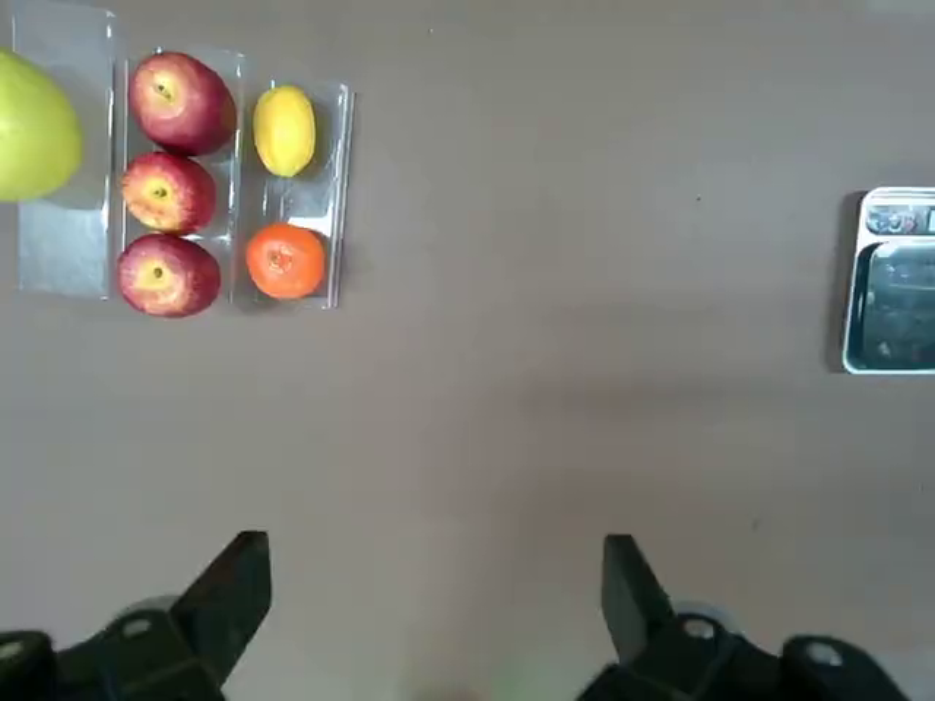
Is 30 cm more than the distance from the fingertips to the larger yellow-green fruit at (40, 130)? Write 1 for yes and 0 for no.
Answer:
0
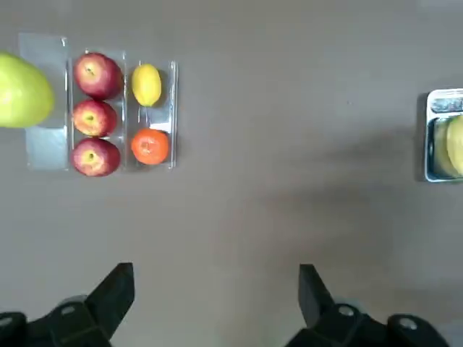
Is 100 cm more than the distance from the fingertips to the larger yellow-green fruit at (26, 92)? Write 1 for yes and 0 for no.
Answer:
1
